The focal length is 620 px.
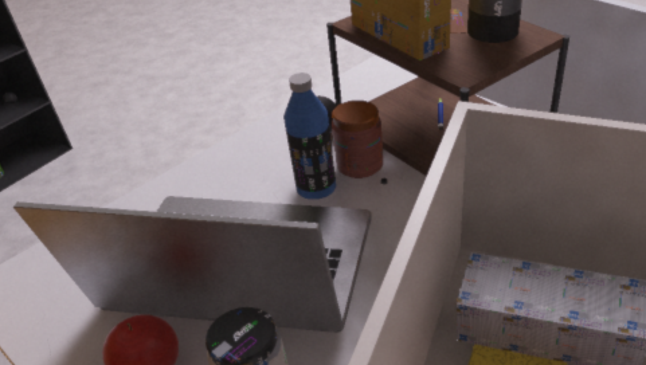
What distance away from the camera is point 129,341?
66.5 centimetres

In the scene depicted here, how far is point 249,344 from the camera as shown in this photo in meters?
0.551

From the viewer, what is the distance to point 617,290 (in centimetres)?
59.5

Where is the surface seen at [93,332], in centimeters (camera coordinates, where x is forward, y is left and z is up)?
(77.3, 27.6, -18.2)

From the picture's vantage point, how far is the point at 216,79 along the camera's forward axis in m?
2.748

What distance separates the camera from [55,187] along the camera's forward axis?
88.43 inches

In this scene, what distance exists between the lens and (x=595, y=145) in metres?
0.640

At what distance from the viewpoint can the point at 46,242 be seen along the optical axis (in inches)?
27.34

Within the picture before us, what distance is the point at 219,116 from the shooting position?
251.1cm

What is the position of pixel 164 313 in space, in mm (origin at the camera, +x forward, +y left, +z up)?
(771, 191, -160)

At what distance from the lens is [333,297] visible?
0.664 metres
